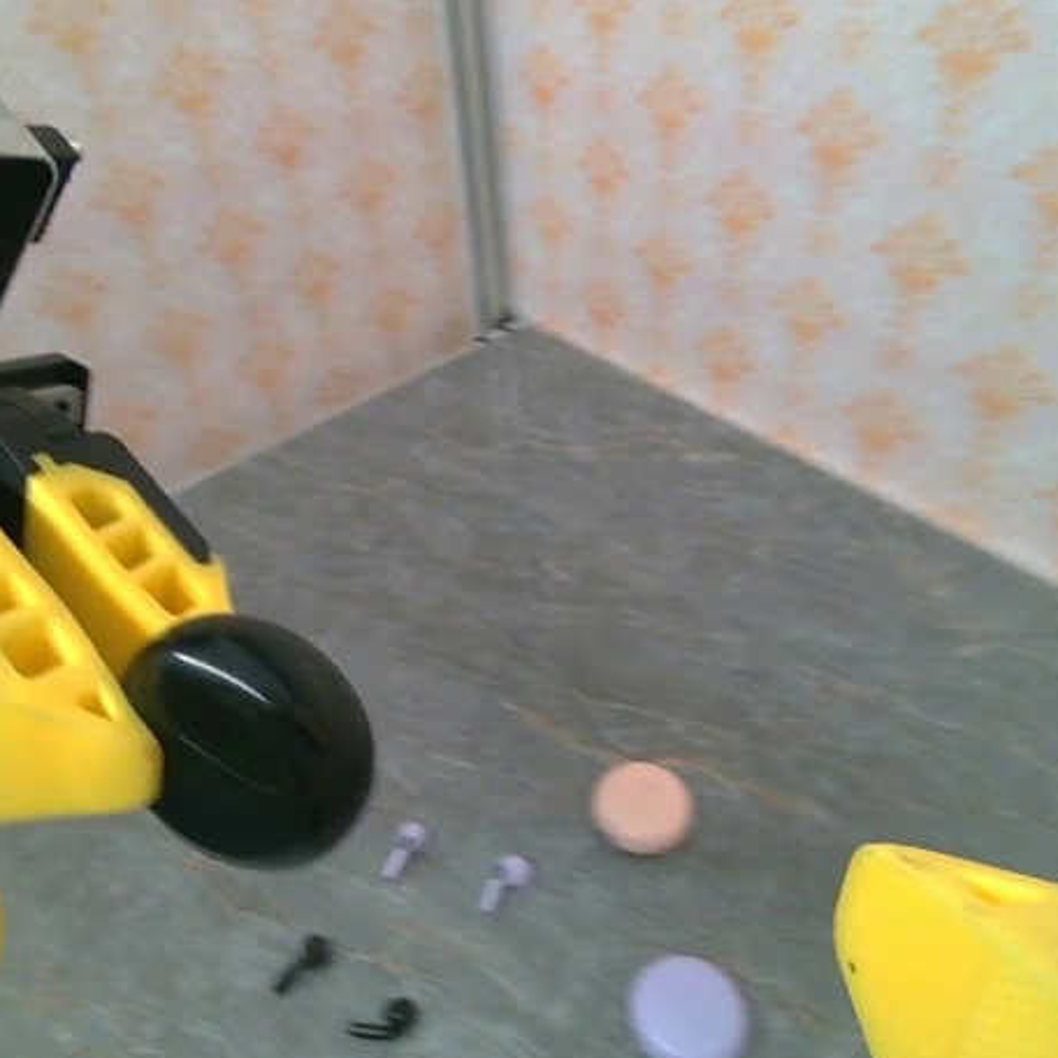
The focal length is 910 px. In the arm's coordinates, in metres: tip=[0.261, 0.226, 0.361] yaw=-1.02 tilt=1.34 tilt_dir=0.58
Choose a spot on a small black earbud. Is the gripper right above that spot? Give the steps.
Small black earbud: at (402, 1012)
Spot straight below the gripper: below the image
Gap right in the image ≈ -0.057 m
Gap up in the image ≈ 0.136 m
Image right, in the arm's axes = (cos(yaw), sin(yaw)) = (cos(-1.02), sin(-1.02)) = (0.523, -0.852)
Image up, in the arm's axes = (-sin(yaw), cos(yaw)) = (0.852, 0.523)
Move = gap right × image right + gap up × image up = -0.057 × (0.523, -0.852) + 0.136 × (0.852, 0.523) = (0.086, 0.120) m
Target = tip + move = (0.261, 0.226) + (0.086, 0.120) = (0.347, 0.346) m
Length of the move = √(0.086² + 0.120²) = 0.148 m
Lined up (within 0.02 m)? 0.148 ≥ 0.02, so no
